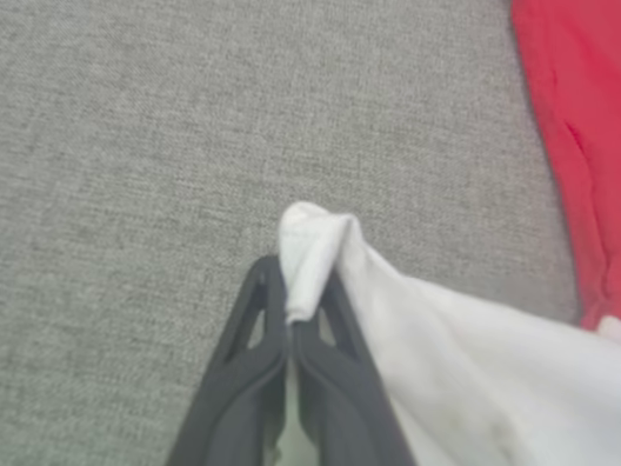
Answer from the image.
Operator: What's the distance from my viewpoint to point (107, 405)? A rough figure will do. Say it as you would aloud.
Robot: One hundred twelve millimetres.
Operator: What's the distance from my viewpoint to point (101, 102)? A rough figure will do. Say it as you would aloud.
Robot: One hundred fifty-five millimetres.
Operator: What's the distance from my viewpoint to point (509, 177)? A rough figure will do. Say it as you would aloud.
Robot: One hundred sixty-two millimetres.
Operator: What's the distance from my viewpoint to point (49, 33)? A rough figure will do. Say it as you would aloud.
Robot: One hundred sixty-eight millimetres.
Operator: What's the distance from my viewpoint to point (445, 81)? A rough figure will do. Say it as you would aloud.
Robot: One hundred eighty-three millimetres.
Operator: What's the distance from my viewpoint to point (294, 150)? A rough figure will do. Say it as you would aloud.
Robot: One hundred fifty-five millimetres.
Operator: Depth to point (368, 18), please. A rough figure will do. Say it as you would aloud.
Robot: One hundred ninety-nine millimetres.
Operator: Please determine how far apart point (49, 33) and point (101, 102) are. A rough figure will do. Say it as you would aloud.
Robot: Thirty-four millimetres.
